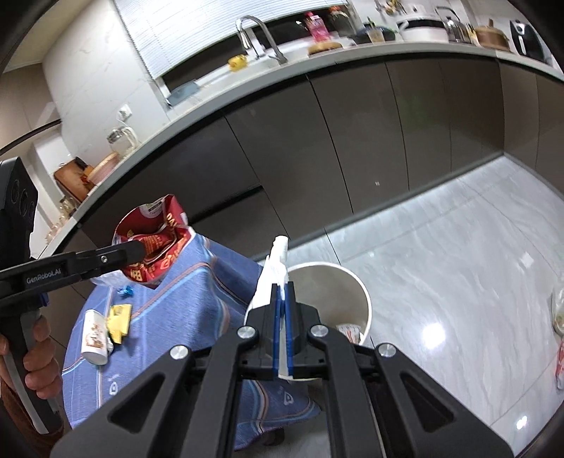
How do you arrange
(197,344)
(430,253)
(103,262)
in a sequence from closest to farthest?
(103,262) < (197,344) < (430,253)

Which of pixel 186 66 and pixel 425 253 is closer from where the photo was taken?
pixel 425 253

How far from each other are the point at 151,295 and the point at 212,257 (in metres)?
0.13

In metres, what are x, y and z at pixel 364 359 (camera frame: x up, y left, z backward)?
(-0.048, -0.031, -0.069)

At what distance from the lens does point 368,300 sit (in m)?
0.27

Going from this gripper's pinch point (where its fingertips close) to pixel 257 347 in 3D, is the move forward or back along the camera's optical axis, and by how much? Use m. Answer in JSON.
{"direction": "back", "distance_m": 0.054}

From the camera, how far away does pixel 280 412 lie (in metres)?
0.27

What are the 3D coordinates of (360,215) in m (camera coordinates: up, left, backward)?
(0.098, -0.391, -1.038)

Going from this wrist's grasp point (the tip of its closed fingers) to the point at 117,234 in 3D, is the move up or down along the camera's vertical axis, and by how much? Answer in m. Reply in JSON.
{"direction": "up", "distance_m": 0.036}

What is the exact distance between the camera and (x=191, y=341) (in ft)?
0.72

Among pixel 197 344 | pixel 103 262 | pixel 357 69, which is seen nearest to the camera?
pixel 103 262

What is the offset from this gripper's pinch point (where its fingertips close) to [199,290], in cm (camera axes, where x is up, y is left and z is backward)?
(-4.1, 11.6, -14.8)

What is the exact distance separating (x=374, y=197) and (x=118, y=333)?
107.1 centimetres

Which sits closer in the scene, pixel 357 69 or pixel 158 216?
pixel 158 216

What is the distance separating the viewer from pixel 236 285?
404mm

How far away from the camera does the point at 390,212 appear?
1.01 m

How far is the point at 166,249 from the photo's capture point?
16.1 cm

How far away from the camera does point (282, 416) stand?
10.90 inches

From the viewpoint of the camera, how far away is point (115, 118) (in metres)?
0.99

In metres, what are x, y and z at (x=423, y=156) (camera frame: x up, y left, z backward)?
(0.385, -0.699, -0.859)

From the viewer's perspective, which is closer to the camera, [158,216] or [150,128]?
[158,216]

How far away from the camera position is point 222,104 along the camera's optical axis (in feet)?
2.13

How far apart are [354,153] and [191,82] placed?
109.8cm

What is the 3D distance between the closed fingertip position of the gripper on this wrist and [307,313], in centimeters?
3.4

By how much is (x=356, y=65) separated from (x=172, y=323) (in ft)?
3.06

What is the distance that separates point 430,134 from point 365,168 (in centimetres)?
41.1

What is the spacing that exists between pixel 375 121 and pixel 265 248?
2.589 ft
